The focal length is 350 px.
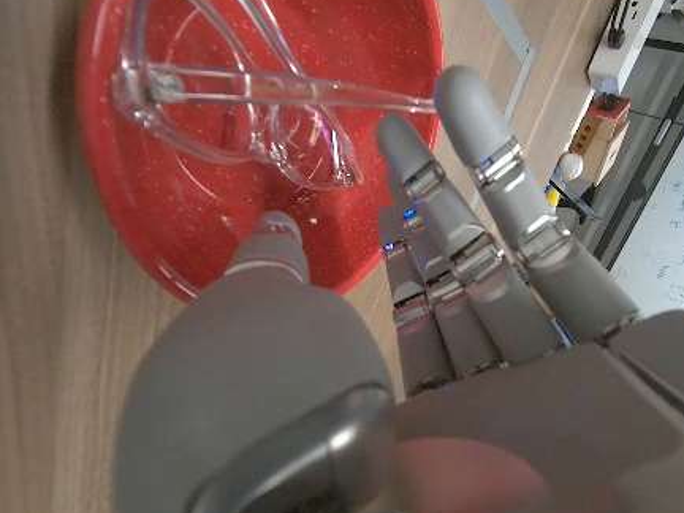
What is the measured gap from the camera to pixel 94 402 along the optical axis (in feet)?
0.648

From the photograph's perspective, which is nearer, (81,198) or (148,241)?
(148,241)

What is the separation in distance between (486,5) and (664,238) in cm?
192.7

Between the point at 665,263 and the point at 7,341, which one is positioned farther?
the point at 665,263

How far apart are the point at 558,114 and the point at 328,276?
0.467 m

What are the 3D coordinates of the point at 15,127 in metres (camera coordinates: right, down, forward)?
(-0.105, -0.038, 0.141)

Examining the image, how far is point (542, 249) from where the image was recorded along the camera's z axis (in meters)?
0.095

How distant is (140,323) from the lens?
19.6 centimetres

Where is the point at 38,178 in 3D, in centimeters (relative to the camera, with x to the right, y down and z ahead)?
(-10.6, -2.5, 15.0)

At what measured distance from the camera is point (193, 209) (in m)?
0.176

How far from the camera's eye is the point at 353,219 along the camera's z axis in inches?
8.80

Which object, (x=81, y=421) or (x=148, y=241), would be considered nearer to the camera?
(x=148, y=241)

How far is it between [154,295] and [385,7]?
0.170 metres

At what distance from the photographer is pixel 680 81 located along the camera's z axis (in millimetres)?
1485

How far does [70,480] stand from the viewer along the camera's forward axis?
0.676 ft

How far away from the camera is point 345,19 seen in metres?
0.176

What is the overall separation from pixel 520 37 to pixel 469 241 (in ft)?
1.037

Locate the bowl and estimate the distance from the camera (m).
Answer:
[198,230], 0.173 m
